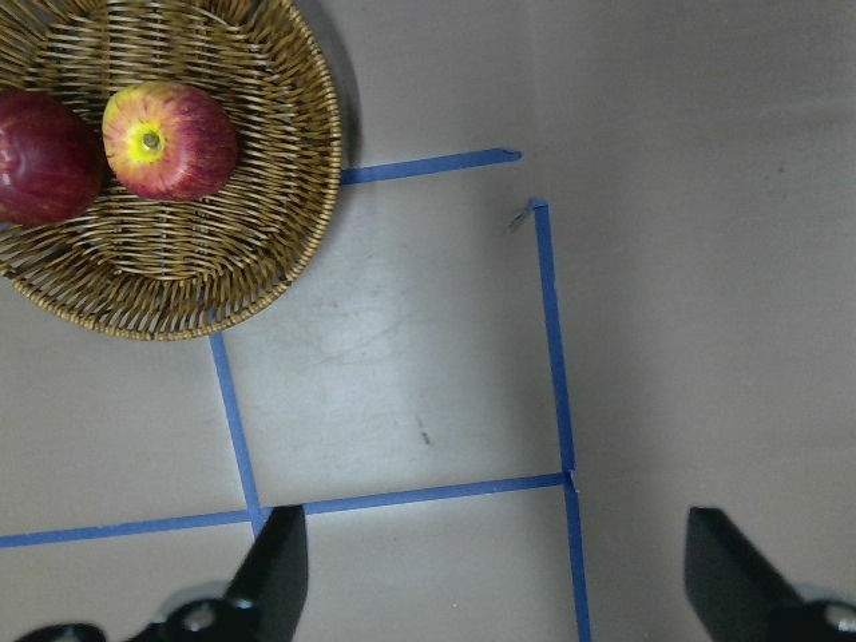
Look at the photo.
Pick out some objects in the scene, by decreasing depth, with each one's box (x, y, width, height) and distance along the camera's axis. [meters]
- brown wicker basket: [0, 0, 342, 340], 0.426 m
- dark red onion: [0, 90, 104, 135], 0.353 m
- red yellow apple: [102, 82, 136, 120], 0.344 m

